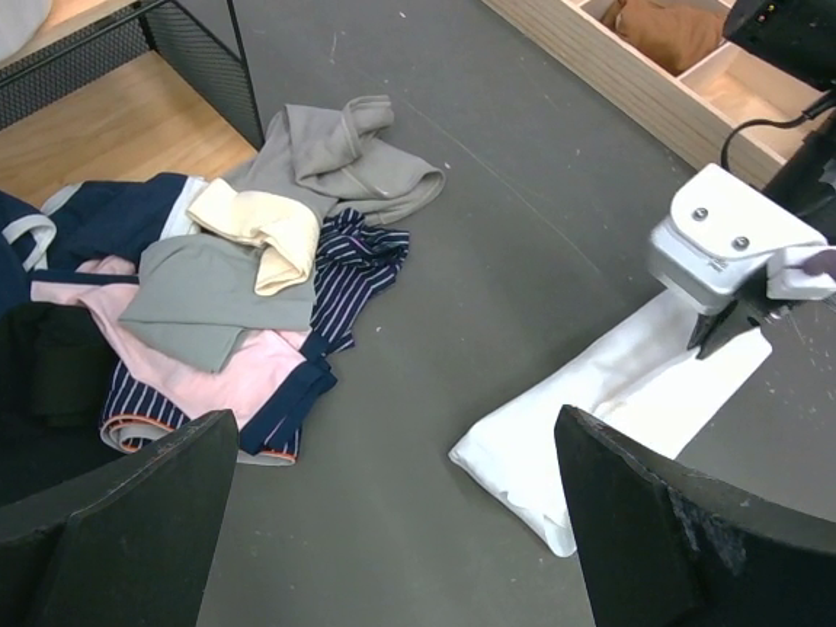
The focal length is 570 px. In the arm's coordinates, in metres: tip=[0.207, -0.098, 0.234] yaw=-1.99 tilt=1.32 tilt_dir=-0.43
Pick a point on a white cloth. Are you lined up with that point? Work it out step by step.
White cloth: pixel (258, 218)
Spot straight below the gripper: (384, 538)
Offset right in the image: about -0.090 m
Offset up in the image: about 0.202 m
Image right, in the arm's axes = (cos(yaw), sin(yaw)) = (cos(-1.99), sin(-1.99)) = (-0.407, -0.913)
Image up, in the arm's axes = (-sin(yaw), cos(yaw)) = (0.913, -0.407)
Move = offset right * image right + offset up * image up = -0.090 * (-0.407, -0.913) + 0.202 * (0.913, -0.407) = (0.221, 0.000) m
New position = tip + move = (0.207, -0.098) + (0.221, 0.000) = (0.428, -0.098) m
Length of the move = sqrt(0.221^2 + 0.000^2) = 0.221 m
Lined up (within 0.02 m)? 0.221 >= 0.02, so no
